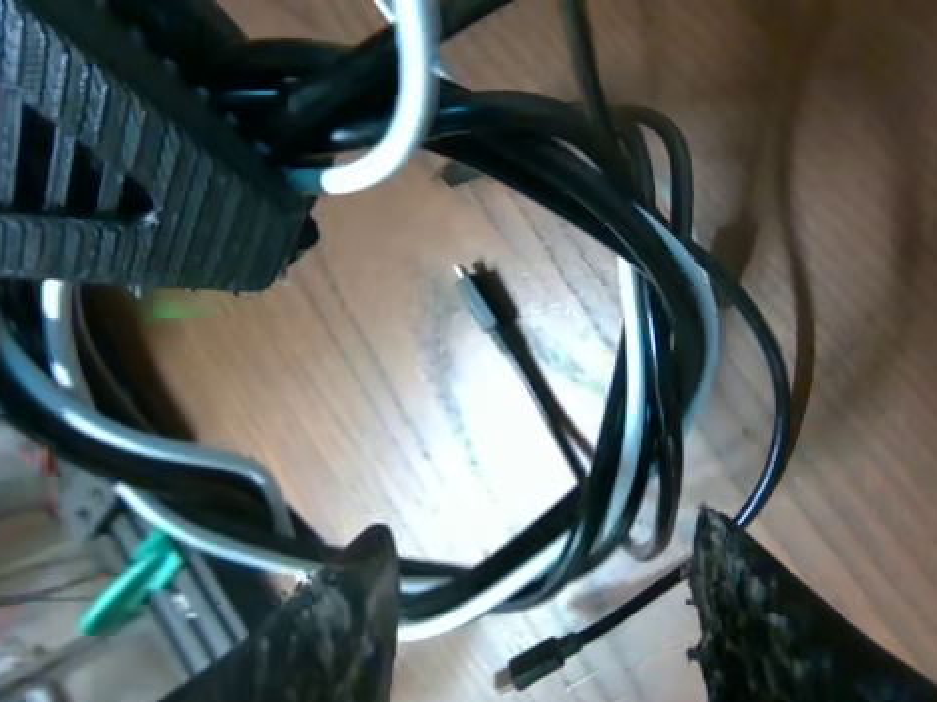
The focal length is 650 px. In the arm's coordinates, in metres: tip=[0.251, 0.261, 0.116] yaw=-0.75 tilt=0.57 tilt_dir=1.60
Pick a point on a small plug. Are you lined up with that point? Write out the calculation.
Small plug: pixel (478, 295)
Where the gripper would land: (583, 544)
Gap right in the picture ≈ -0.079 m
Gap up in the picture ≈ 0.052 m
Picture right, in the arm's axes = (cos(yaw), sin(yaw)) = (cos(-0.75), sin(-0.75)) = (0.732, -0.682)
Picture up, in the arm's axes = (-sin(yaw), cos(yaw)) = (0.682, 0.732)
Move = gap right × picture right + gap up × picture up = -0.079 × (0.732, -0.682) + 0.052 × (0.682, 0.732) = (-0.022, 0.092) m
Target = tip + move = (0.251, 0.261) + (-0.022, 0.092) = (0.229, 0.353) m
Distance to move = √((-0.022)² + 0.092²) = 0.095 m
Lined up (within 0.02 m)? 0.095 ≥ 0.02, so no
